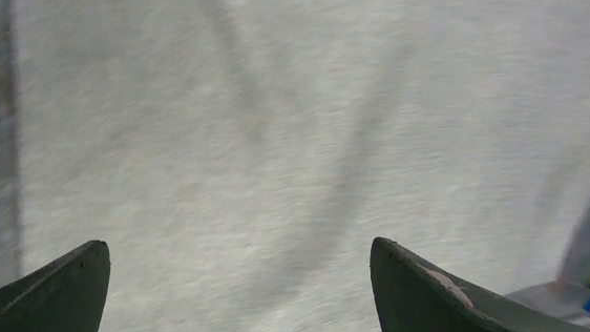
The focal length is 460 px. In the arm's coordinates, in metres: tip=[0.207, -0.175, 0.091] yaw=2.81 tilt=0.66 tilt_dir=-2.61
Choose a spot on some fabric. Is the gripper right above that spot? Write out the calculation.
Fabric: at (302, 96)
Spot straight below the gripper: (158, 171)
Offset right in the picture ≈ 0.081 m
Offset up in the picture ≈ 0.029 m
Picture right, in the arm's axes = (cos(yaw), sin(yaw)) = (cos(2.81), sin(2.81)) = (-0.946, 0.326)
Picture up, in the arm's axes = (-sin(yaw), cos(yaw)) = (-0.326, -0.946)
Move = offset right * picture right + offset up * picture up = 0.081 * (-0.946, 0.326) + 0.029 * (-0.326, -0.946) = (-0.086, -0.001) m
New position = tip + move = (0.207, -0.175) + (-0.086, -0.001) = (0.121, -0.176) m
Distance to move = sqrt((-0.086)^2 + (-0.001)^2) = 0.086 m
Lined up (within 0.02 m)? 0.086 >= 0.02, so no
